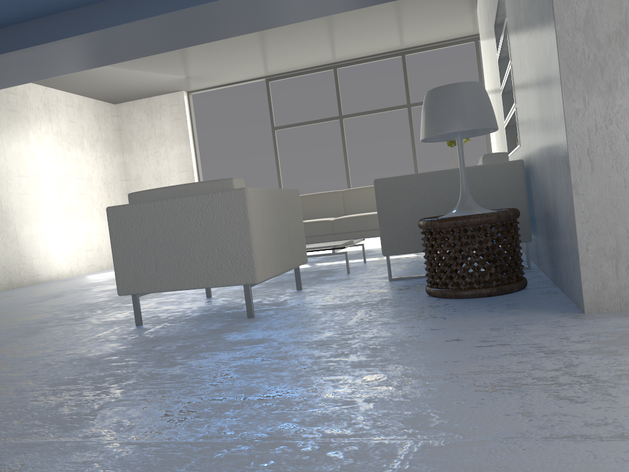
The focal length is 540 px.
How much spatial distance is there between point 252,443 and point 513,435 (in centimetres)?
50

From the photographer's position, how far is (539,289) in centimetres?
233

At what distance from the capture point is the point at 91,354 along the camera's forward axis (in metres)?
2.12

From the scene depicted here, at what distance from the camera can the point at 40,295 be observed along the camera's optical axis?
16.2 ft

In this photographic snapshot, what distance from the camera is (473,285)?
7.60 feet

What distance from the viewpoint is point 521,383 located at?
1238 mm

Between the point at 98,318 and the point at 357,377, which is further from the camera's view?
the point at 98,318

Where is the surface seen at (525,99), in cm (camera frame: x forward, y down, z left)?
(274, -68, -106)

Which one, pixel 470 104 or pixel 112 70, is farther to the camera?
pixel 112 70

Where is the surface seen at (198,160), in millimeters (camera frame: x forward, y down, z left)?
(8322, -1159, 1769)

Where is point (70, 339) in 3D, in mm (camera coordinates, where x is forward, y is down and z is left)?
(2509, 477, 1122)

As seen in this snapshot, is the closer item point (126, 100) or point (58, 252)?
point (58, 252)

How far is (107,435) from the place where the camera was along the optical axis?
4.03 ft

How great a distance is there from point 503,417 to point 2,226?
6.48 m

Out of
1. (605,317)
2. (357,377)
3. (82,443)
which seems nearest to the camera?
(82,443)

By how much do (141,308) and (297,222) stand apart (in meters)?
1.08

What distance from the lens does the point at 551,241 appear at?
2.39 metres

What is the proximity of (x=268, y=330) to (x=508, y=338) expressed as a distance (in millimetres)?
942

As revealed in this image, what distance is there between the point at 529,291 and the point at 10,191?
6.06 m

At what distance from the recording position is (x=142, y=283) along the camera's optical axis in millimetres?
2617

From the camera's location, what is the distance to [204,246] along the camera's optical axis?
8.25ft

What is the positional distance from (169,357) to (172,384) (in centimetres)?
35

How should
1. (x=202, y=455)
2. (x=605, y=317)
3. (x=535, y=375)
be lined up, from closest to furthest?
(x=202, y=455)
(x=535, y=375)
(x=605, y=317)
